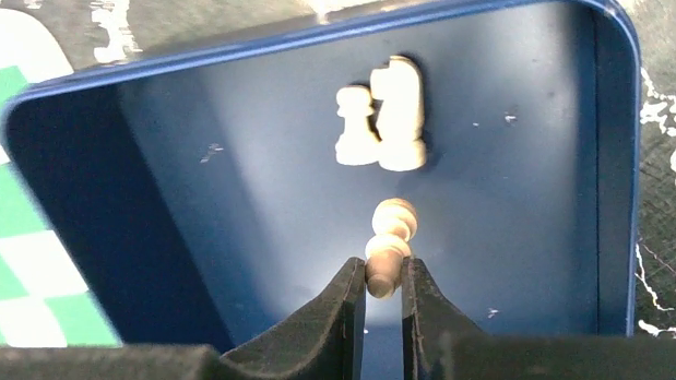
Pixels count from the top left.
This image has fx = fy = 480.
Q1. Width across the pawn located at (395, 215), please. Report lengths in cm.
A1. Roughly 1.4 centimeters

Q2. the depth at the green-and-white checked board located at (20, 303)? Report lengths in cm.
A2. Roughly 25.7 centimeters

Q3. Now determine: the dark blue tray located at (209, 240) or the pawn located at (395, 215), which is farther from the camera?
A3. The dark blue tray

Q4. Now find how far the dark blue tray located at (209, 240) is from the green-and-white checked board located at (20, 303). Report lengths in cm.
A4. Roughly 13.2 centimeters

